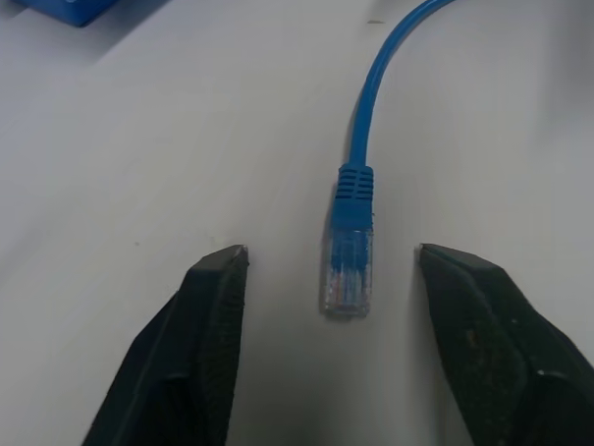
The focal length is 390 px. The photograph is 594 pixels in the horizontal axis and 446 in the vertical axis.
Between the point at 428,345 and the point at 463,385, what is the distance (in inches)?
0.65

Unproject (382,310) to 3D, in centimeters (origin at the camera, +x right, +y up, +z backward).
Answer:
(2.1, -2.2, -9.5)

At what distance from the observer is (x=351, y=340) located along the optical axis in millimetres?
92

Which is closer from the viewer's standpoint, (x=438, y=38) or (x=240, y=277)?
(x=240, y=277)

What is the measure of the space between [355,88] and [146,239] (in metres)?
0.081

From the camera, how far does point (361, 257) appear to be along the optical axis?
0.313 ft

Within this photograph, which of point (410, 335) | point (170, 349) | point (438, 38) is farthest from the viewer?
point (438, 38)

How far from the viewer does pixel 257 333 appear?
9.3cm

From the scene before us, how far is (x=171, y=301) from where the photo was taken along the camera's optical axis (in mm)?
76

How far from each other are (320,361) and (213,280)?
0.033m

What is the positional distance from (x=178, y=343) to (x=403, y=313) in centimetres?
5.5

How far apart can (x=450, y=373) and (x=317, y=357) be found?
0.029 m

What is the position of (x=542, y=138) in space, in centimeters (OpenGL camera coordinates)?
(7.6, 2.6, -11.8)

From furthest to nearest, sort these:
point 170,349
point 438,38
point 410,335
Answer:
point 438,38, point 410,335, point 170,349

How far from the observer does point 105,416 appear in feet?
0.188

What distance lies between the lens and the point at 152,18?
0.159m

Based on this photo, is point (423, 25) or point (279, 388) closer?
point (279, 388)

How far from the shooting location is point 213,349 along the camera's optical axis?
0.068 m

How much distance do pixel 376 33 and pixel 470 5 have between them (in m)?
0.042

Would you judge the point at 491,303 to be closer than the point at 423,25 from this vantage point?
Yes

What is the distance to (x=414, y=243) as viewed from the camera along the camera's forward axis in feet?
0.335

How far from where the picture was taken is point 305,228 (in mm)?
107

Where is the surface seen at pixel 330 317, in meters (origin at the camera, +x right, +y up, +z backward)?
(0.008, -0.023, -0.094)
